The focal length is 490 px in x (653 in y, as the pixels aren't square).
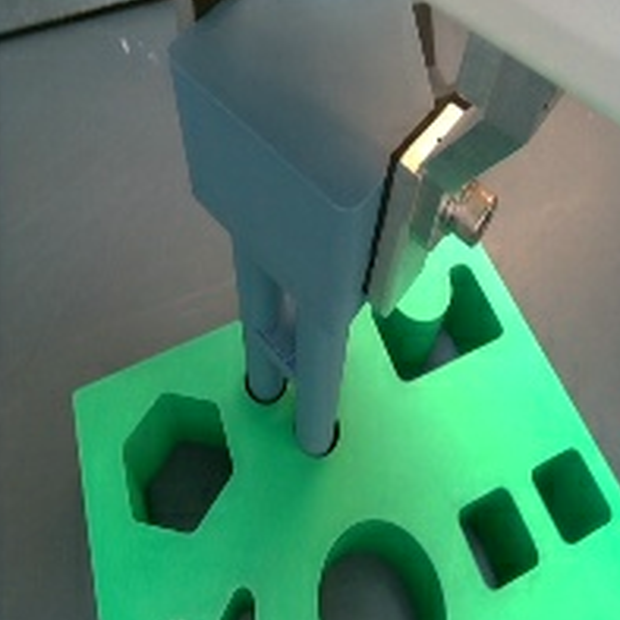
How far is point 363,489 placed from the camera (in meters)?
0.231

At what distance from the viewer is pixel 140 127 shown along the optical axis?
0.385 meters

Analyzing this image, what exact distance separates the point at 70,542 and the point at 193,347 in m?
0.106

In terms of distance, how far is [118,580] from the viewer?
20.9 cm

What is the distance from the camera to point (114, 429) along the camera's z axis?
0.235m

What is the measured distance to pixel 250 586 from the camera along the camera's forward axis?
0.211 meters

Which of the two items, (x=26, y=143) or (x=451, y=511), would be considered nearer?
(x=451, y=511)

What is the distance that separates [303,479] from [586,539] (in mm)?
125

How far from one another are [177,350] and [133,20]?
30.2 cm

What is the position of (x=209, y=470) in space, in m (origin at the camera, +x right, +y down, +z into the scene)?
(-0.057, 0.068, 0.277)

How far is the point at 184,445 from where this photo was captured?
0.925 feet

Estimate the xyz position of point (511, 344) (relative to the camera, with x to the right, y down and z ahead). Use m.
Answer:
(0.104, 0.013, 0.265)

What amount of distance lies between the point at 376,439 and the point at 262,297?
8.2 centimetres

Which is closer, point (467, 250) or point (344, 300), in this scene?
point (344, 300)

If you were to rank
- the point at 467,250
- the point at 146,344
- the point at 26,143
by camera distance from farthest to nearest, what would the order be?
the point at 26,143 → the point at 146,344 → the point at 467,250

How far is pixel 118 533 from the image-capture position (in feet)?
0.711

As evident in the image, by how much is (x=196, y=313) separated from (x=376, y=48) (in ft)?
0.679

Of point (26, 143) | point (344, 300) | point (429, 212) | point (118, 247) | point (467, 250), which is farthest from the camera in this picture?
point (26, 143)

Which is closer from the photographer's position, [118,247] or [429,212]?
[429,212]

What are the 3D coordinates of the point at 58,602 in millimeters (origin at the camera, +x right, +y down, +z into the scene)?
(-131, 115, 248)

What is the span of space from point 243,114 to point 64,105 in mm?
327

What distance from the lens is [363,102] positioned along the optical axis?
0.141 m

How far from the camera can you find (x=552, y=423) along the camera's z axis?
0.814 feet
